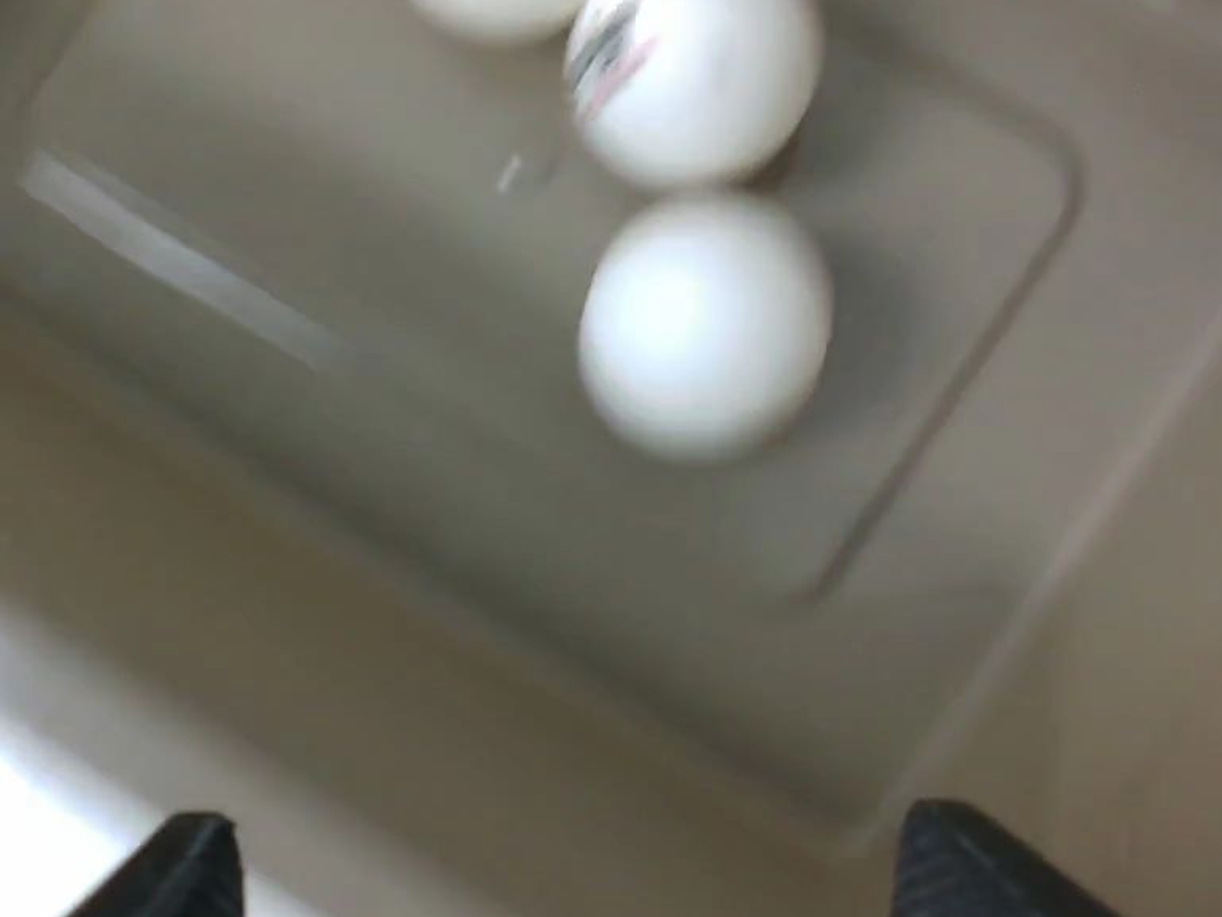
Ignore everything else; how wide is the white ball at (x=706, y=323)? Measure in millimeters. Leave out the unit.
41

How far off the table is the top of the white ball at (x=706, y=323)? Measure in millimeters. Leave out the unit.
35

